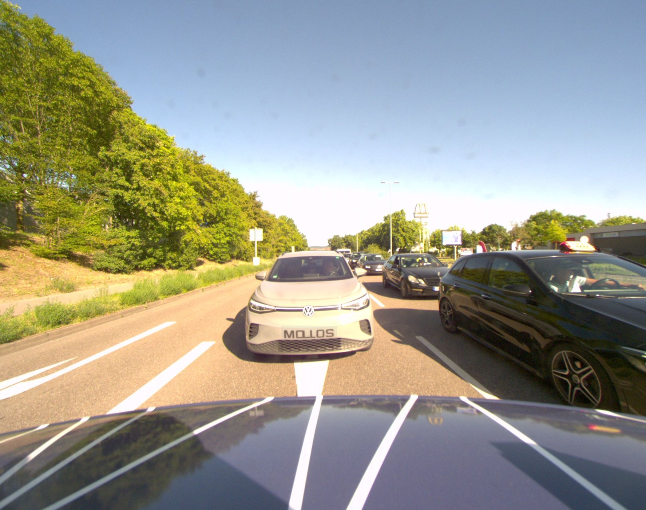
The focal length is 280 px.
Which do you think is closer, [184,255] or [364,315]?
[364,315]

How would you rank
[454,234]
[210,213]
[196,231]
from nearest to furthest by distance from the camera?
1. [196,231]
2. [210,213]
3. [454,234]

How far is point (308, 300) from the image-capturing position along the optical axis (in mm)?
4024

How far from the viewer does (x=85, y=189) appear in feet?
54.1

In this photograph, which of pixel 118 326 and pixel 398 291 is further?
pixel 398 291

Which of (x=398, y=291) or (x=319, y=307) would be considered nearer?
(x=319, y=307)

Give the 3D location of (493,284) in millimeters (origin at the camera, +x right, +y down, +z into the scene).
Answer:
(2907, 504, 4828)

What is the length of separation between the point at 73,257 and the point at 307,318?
55.4 feet

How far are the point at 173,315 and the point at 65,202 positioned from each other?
14.2 m

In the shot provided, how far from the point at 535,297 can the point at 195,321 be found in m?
7.40

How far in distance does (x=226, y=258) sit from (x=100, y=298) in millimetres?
21555

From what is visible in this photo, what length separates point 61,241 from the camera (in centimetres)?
1313

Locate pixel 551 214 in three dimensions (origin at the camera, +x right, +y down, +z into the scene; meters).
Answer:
(51.00, -9.03, 63.37)

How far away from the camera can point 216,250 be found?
2863 cm

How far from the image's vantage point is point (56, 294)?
10.2 m

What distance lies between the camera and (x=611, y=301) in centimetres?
376

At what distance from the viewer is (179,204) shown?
1685 cm

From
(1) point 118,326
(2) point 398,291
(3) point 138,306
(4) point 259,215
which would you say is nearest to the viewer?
(1) point 118,326

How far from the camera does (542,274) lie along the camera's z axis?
11.4 feet

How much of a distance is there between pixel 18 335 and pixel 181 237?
622 inches

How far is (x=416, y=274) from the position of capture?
923 centimetres

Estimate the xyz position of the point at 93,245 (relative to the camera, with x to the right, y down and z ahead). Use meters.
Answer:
(-13.57, -0.53, 16.33)

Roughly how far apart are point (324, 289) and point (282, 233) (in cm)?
7162
